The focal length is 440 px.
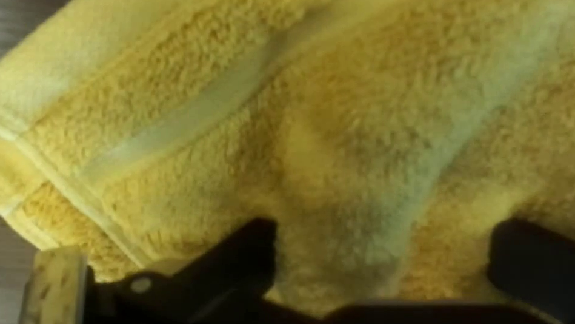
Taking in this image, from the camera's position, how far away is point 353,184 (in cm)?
12.4

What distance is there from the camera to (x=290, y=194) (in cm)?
13.2

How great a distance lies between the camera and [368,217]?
126mm

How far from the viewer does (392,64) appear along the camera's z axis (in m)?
0.114

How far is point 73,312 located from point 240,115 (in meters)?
0.064

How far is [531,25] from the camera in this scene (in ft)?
0.347

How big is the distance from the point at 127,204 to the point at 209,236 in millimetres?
26

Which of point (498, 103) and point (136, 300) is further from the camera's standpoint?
point (498, 103)

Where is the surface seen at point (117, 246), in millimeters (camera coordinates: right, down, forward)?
(-52, 26, 139)

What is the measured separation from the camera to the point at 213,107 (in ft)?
0.406

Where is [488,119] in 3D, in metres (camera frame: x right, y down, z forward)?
(0.055, -0.011, 0.120)

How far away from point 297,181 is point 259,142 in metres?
0.016

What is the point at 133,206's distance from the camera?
135 millimetres

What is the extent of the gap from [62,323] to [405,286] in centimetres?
9.5

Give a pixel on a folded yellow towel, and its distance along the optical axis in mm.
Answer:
[346,104], 119 mm

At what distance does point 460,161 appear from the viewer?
12.4cm

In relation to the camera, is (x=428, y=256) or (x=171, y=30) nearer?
(x=171, y=30)
